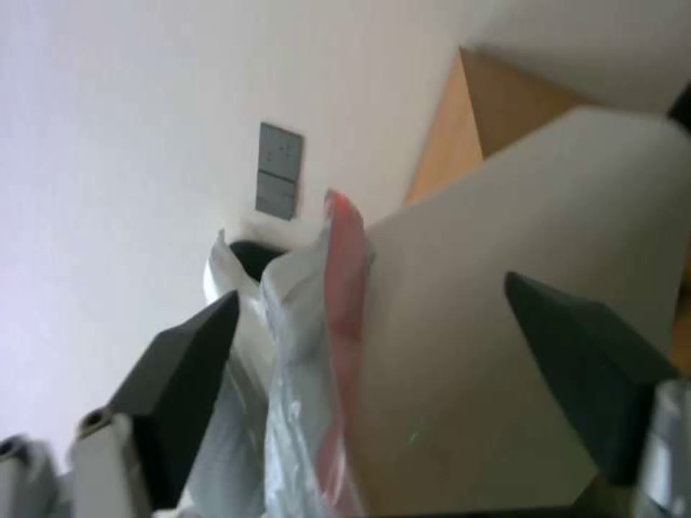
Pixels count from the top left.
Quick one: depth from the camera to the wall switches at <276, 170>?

781 millimetres

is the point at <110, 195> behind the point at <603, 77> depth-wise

yes

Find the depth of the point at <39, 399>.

1496 millimetres

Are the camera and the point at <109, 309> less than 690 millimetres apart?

no

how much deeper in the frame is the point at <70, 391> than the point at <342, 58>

786 millimetres

